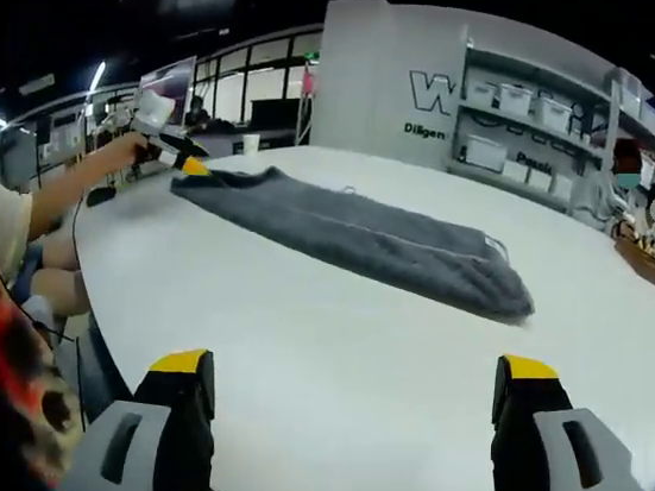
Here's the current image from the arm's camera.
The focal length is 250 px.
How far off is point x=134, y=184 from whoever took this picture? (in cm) 58.1 centimetres
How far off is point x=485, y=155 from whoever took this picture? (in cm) 184.3 centimetres
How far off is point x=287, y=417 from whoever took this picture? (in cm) 13.7 centimetres
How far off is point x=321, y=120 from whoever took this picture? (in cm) 279.2 centimetres
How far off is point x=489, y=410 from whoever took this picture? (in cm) 13.1 centimetres
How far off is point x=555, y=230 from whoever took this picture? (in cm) 52.8 centimetres
